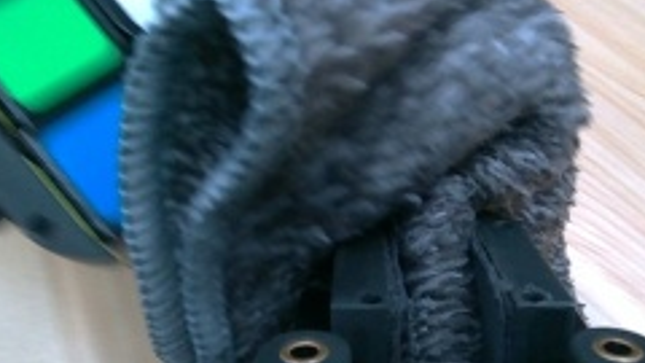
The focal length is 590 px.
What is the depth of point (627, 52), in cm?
29.6
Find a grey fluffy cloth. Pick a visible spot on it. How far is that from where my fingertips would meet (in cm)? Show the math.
Where the fingertips would meet: at (421, 248), depth ≈ 11.2 cm
Grey fluffy cloth: at (353, 92), depth ≈ 8.0 cm
Ahead = object depth - fingertip depth = 8.0 - 11.2 = -3.2 cm
Right of the fingertips ≈ -1.2 cm
Down from the fingertips ≈ -2.3 cm
Distance = sqrt(ahead^2 + right^2 + down^2) = sqrt((-3.2)^2 + (-1.2)^2 + (-2.3)^2) = 4.1 cm
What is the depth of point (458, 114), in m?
0.085
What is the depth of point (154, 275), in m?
0.085
